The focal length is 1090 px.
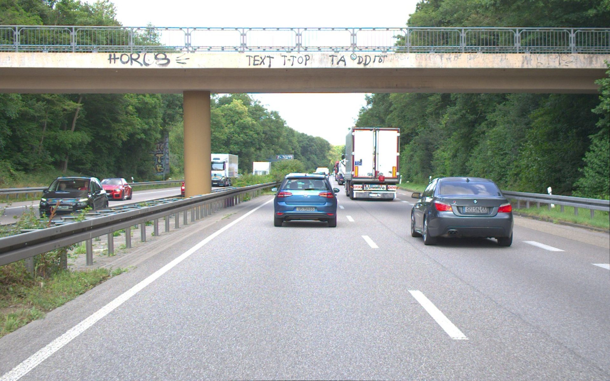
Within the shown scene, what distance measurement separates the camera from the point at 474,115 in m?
76.3

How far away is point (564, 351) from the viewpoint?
9432 mm

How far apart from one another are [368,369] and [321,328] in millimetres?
2241

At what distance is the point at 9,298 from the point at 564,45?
41537mm

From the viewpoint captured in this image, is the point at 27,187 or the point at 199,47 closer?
the point at 199,47

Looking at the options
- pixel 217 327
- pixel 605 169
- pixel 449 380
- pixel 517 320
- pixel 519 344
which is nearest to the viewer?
pixel 449 380

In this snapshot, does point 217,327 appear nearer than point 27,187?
Yes

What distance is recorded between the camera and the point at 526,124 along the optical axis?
62.3 metres

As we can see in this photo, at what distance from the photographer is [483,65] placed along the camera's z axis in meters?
41.4

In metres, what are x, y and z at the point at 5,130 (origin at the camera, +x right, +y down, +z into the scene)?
(-19.97, -3.74, 73.12)

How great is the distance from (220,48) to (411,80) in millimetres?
7850

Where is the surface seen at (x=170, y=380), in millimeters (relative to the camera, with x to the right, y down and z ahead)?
(-963, 1396, 7880)

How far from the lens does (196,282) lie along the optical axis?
1471 centimetres

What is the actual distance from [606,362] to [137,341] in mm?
4013

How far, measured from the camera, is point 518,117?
62.6 m

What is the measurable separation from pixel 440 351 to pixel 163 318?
3.19 meters

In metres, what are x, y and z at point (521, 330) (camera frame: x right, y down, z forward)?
(2.17, 1.42, 10.79)

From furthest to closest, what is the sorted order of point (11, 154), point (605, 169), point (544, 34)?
point (11, 154) > point (544, 34) > point (605, 169)

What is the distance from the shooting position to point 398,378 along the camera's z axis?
814 cm

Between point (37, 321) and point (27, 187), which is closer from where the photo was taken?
point (37, 321)

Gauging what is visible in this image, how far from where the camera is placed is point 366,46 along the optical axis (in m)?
48.6

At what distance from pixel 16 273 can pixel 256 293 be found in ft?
9.57

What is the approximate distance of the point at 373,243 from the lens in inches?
914
